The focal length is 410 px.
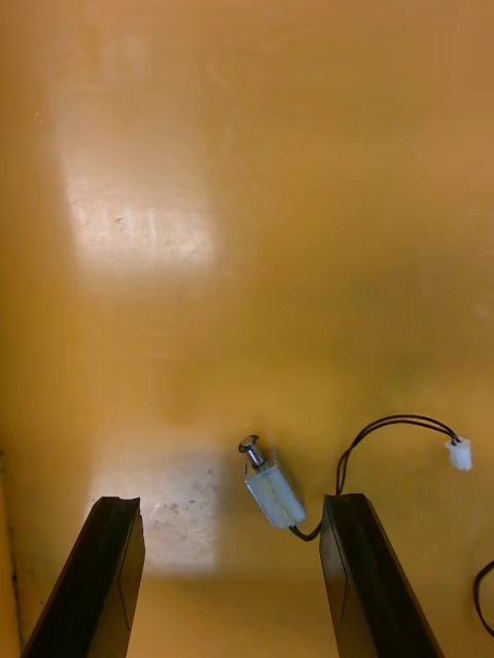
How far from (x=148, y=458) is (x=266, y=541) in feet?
0.16

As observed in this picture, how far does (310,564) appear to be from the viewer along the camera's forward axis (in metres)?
0.13

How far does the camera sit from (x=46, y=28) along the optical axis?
0.346 feet

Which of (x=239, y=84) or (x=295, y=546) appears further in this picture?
(x=295, y=546)

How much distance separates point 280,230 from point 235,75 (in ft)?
0.14

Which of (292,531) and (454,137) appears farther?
(292,531)

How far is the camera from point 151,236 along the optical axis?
11.4cm

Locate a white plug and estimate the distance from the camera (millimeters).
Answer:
[459, 453], 118 millimeters

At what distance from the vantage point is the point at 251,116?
107 mm

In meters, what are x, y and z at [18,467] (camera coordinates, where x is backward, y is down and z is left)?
(-0.132, 0.049, 0.072)

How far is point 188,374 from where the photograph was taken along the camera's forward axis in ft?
0.40

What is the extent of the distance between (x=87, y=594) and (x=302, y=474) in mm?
72

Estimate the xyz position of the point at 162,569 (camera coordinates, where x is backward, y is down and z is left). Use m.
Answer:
(-0.137, 0.086, 0.026)

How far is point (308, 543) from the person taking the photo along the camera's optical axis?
0.433 feet

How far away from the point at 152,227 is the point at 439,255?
0.08 metres

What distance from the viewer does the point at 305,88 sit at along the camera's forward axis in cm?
10.5

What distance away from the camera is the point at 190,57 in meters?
0.10
